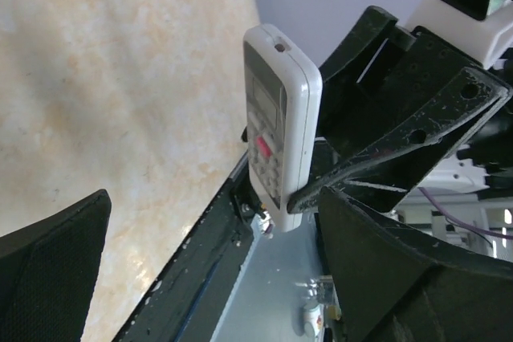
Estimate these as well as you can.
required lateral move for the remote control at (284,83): right
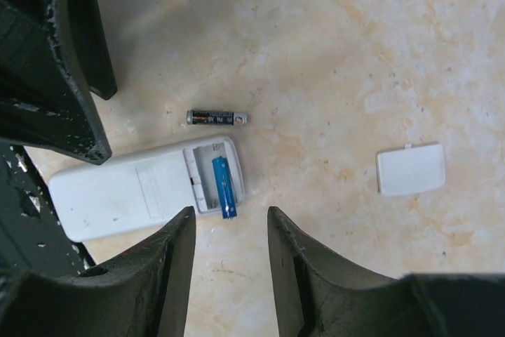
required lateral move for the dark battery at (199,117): left
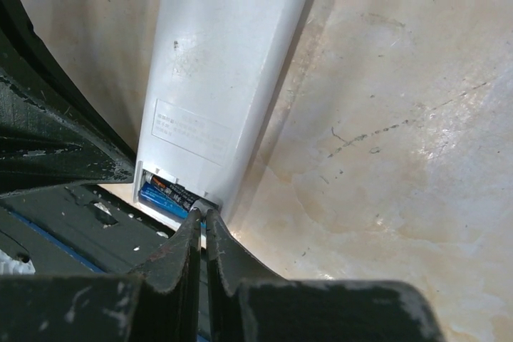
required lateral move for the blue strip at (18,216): left
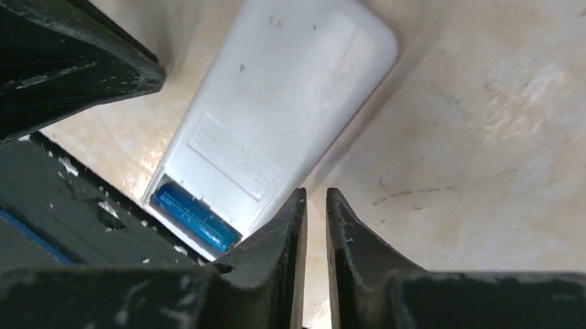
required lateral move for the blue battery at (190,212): left
